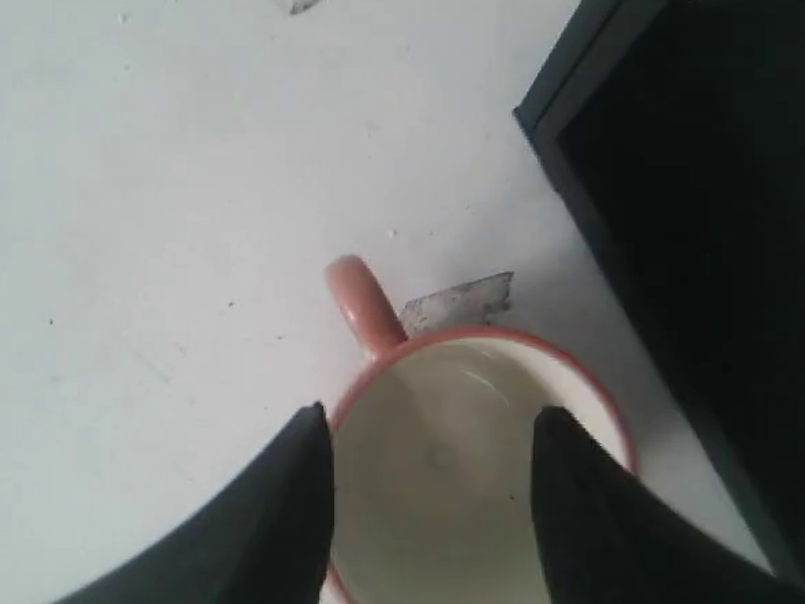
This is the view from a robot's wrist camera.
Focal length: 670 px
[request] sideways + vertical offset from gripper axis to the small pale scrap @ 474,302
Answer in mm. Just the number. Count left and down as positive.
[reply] -18, 32
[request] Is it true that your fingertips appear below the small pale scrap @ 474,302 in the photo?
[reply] yes
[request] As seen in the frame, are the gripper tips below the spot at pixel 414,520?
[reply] no
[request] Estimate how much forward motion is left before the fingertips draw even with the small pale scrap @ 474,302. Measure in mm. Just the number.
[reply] 149
